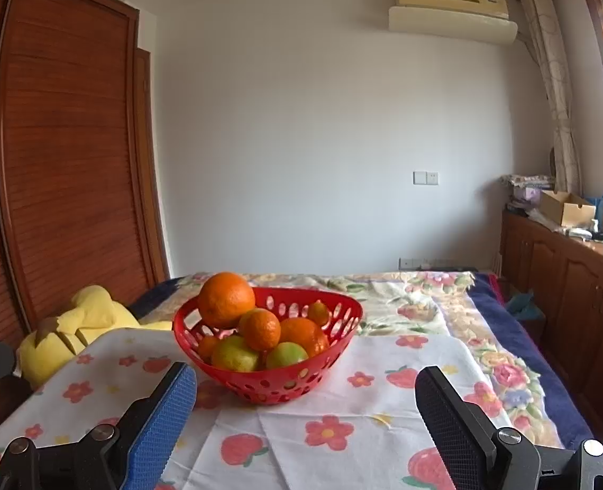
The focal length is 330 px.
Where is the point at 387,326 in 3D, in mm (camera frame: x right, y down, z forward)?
(294, 275, 1062)

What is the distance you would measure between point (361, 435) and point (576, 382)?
146.3 cm

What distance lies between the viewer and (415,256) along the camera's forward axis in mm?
2187

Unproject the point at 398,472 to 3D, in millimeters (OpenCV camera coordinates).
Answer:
(95, 219, 250)

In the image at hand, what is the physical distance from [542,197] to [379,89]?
1.229m

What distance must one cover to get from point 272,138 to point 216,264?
1035 mm

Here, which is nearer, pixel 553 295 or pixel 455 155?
pixel 553 295

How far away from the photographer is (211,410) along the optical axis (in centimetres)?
35.9

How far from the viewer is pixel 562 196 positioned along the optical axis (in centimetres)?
141.4

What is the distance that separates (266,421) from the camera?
0.339 metres

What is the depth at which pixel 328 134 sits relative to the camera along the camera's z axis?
6.836 ft

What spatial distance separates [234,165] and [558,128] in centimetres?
218.6

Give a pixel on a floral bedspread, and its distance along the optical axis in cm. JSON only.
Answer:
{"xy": [420, 293], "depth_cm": 128.7}

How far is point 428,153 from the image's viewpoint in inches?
78.75

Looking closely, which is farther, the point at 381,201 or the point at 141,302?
the point at 381,201

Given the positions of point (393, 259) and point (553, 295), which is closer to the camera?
point (553, 295)

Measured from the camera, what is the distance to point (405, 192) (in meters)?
2.095

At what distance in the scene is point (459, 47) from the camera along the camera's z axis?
1.760 metres
